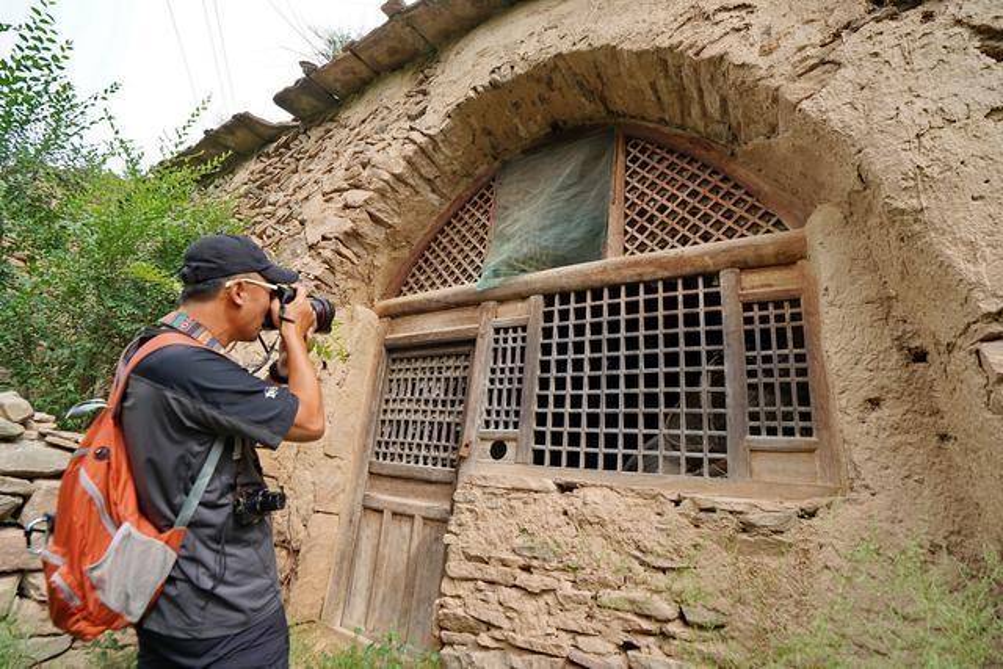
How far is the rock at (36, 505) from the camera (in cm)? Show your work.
Edge pixels: (41, 479), (25, 525)
Physical span ≈ 22.2 cm
Span in pixels = √((41 - 25)² + (525 - 479)²) = 49 px
Focal length ≈ 480 px
Distance from the camera = focal length · physical span / span in pixels = 480 · 22.2 / 49 = 217.5 cm
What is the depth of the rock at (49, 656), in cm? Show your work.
Edge pixels: (27, 666), (76, 641)
Physical span ≈ 24.1 cm
Span in pixels = √((76 - 27)² + (666 - 641)²) = 55 px
Distance from the camera = focal length · physical span / span in pixels = 480 · 24.1 / 55 = 210.3 cm
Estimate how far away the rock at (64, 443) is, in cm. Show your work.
Edge pixels: (44, 435), (80, 445)
Physical span ≈ 18.5 cm
Span in pixels = √((80 - 44)² + (445 - 435)²) = 37 px
Distance from the camera = focal length · physical span / span in pixels = 480 · 18.5 / 37 = 240.0 cm
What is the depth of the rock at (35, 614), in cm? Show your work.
Edge pixels: (14, 602), (60, 633)
Physical span ≈ 24.4 cm
Span in pixels = √((60 - 14)² + (633 - 602)²) = 55 px
Distance from the camera = focal length · physical span / span in pixels = 480 · 24.4 / 55 = 212.9 cm
